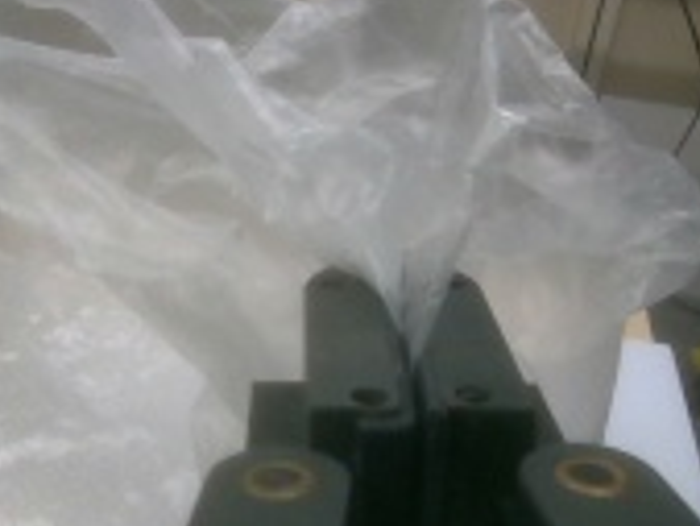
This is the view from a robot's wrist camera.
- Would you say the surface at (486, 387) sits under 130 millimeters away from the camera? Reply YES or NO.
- YES
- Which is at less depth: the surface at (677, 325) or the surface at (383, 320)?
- the surface at (383, 320)
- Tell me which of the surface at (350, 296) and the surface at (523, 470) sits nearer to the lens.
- the surface at (523, 470)
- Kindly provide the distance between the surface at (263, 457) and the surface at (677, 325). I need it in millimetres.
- 1560 millimeters
